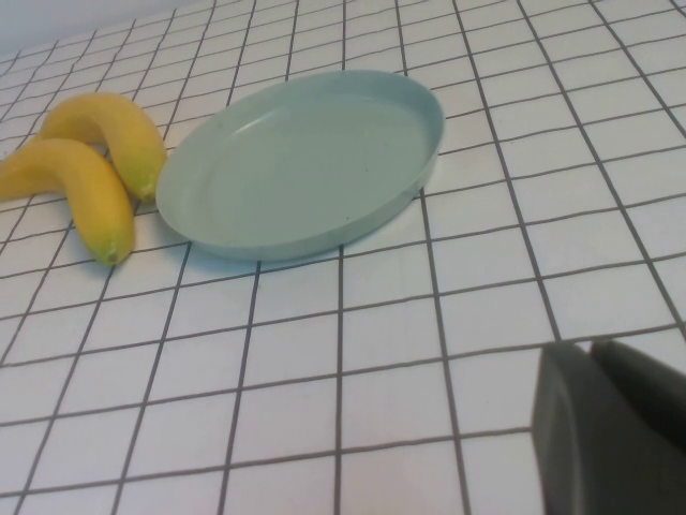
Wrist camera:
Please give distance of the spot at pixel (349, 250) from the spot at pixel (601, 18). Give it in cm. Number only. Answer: 31.0
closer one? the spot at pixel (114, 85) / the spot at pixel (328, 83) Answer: spot at pixel (328, 83)
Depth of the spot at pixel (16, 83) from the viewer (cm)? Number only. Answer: 75.1
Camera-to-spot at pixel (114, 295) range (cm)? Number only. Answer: 39.3
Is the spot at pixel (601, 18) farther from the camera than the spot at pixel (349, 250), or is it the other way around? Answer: spot at pixel (601, 18)
